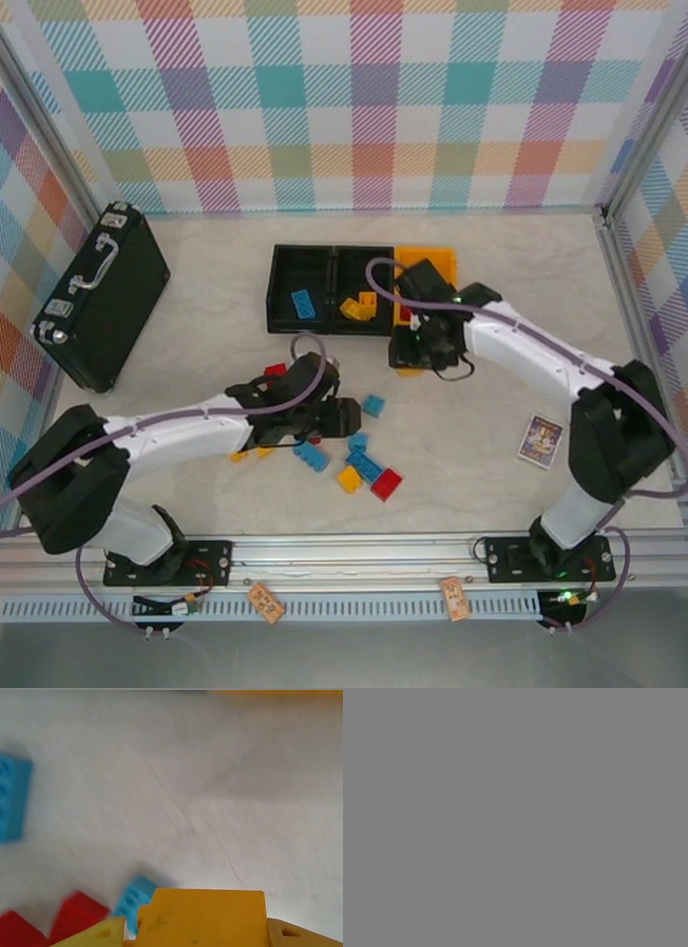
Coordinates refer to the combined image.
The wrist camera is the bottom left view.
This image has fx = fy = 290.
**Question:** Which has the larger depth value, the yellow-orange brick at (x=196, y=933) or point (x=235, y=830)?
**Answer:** point (x=235, y=830)

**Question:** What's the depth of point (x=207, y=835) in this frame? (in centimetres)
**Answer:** 19.2 centimetres

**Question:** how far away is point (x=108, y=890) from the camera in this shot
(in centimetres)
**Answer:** 22.1 centimetres

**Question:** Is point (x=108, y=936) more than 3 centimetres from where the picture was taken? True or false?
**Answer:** true

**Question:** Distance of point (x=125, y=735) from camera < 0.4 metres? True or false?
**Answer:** true

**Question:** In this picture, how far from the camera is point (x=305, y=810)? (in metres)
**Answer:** 0.172 metres

